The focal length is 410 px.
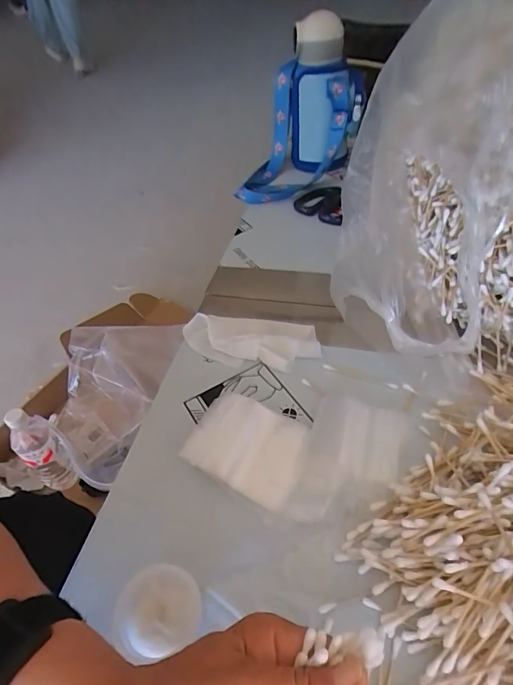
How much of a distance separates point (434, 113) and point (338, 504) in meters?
0.35

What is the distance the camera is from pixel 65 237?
1.80m

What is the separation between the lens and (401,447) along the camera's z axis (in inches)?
13.46

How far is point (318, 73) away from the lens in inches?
23.76

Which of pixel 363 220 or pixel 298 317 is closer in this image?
pixel 363 220

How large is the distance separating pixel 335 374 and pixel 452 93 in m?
0.26

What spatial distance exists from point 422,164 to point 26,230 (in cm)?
187.5

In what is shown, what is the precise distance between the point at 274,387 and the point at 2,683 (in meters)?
0.28

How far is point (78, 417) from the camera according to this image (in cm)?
92.7

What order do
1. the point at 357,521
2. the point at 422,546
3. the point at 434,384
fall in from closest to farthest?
the point at 422,546
the point at 357,521
the point at 434,384

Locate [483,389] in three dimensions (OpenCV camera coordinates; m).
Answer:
(0.202, 0.042, 0.369)

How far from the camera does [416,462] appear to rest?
33.2 cm

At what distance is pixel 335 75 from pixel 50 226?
5.267ft

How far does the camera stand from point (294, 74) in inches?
25.58

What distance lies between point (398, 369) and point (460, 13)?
28.1 centimetres

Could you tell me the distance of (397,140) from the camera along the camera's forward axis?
0.42 meters

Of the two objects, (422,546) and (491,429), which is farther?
(491,429)

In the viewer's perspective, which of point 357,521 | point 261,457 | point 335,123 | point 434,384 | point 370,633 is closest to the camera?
point 370,633

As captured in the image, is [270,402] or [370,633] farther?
[270,402]

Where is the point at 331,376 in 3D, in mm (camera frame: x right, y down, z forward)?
(74, 33, 407)

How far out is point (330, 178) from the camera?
0.70 meters

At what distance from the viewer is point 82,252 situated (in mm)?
1789

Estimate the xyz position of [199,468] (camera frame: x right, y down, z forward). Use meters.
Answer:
(-0.045, 0.100, 0.330)
